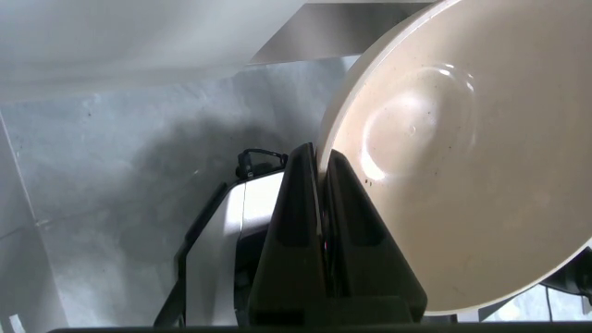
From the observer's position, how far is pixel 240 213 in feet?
1.725

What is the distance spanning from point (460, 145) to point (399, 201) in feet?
0.154

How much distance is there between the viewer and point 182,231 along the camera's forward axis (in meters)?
0.711

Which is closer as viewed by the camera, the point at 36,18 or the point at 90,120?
the point at 36,18

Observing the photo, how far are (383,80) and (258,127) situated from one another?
64.2cm

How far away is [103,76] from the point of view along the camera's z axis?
40.7 centimetres

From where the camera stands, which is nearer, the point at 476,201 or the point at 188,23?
the point at 476,201

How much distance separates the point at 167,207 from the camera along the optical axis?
0.688 metres

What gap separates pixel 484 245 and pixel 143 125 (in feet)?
2.182

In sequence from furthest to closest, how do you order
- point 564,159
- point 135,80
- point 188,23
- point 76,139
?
point 76,139 > point 135,80 > point 188,23 > point 564,159

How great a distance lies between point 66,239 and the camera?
0.602m

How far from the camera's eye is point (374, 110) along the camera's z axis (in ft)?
0.503

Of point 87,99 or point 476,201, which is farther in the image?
point 87,99

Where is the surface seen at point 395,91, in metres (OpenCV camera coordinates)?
(0.050, -0.040, 0.151)

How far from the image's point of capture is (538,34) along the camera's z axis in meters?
0.132

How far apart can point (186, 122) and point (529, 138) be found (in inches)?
25.73

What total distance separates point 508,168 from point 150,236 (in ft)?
2.293

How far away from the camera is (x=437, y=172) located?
0.176 m

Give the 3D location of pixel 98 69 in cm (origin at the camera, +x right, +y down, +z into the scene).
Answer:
(-24.6, -12.5, 37.2)

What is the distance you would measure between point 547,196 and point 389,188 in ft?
0.258

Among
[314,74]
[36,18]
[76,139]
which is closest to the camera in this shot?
[36,18]

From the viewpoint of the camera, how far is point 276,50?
652 millimetres

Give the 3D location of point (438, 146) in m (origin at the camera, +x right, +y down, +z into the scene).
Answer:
(0.082, -0.013, 0.172)
